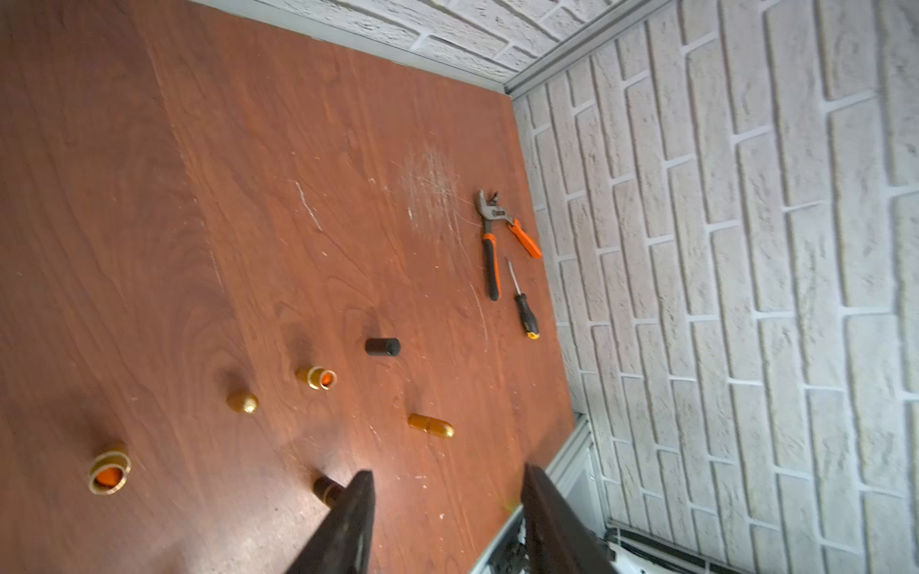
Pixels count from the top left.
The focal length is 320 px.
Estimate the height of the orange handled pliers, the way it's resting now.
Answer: roughly 0.016 m
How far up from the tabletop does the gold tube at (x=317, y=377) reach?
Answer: roughly 0.055 m
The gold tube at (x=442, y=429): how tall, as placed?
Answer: roughly 0.066 m
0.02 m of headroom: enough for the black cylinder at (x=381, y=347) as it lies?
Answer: no
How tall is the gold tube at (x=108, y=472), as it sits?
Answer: roughly 0.049 m
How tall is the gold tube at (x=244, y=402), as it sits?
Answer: roughly 0.035 m
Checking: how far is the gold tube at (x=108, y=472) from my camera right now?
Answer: roughly 0.213 m
